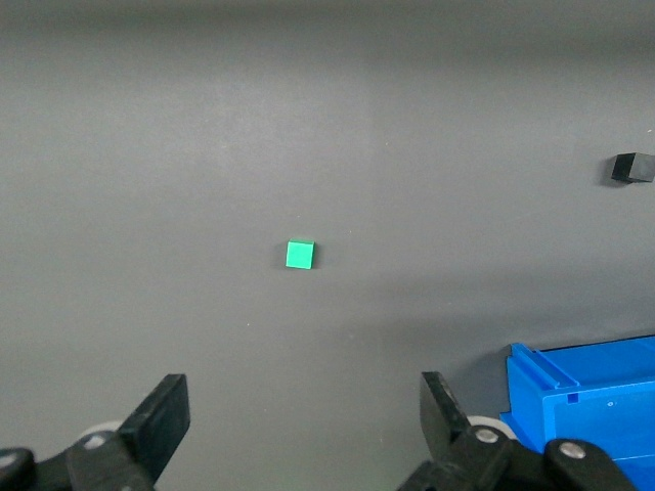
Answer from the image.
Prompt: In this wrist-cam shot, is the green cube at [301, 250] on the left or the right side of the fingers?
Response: left

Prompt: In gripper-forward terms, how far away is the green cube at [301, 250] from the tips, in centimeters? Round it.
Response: roughly 41 cm

